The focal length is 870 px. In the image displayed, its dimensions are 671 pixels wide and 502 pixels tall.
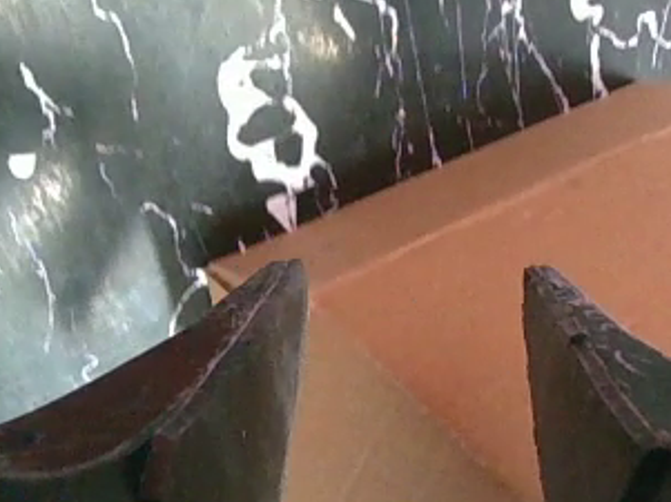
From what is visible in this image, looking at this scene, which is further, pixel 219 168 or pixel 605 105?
pixel 605 105

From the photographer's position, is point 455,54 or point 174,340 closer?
point 174,340

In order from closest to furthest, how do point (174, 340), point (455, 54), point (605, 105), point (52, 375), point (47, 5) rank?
point (174, 340)
point (47, 5)
point (52, 375)
point (455, 54)
point (605, 105)

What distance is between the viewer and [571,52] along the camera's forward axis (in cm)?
28.9

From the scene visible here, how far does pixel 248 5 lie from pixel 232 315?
125 millimetres

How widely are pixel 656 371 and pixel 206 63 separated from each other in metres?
0.154

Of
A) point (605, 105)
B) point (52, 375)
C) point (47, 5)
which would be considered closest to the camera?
point (47, 5)

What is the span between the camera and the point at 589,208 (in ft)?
0.762

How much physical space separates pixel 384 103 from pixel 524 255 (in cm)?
6.6

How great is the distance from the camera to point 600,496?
0.087 meters

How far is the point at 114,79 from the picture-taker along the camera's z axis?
207mm

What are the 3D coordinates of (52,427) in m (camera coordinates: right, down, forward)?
(-0.025, 0.015, 0.081)

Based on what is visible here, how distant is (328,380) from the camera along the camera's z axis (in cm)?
19.8

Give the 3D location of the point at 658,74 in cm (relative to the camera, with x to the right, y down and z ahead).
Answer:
(12.4, -6.7, 31.9)

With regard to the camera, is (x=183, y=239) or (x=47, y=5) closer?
(x=47, y=5)

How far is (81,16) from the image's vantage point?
0.198 meters

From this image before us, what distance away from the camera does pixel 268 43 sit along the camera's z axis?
226 millimetres

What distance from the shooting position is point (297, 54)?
231 mm

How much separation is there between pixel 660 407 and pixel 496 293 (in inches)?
4.88

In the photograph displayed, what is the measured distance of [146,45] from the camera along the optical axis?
0.209 meters

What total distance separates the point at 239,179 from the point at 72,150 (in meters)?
0.045

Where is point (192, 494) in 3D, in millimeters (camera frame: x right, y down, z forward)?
(-13, 23, 86)

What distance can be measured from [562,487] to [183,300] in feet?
0.475
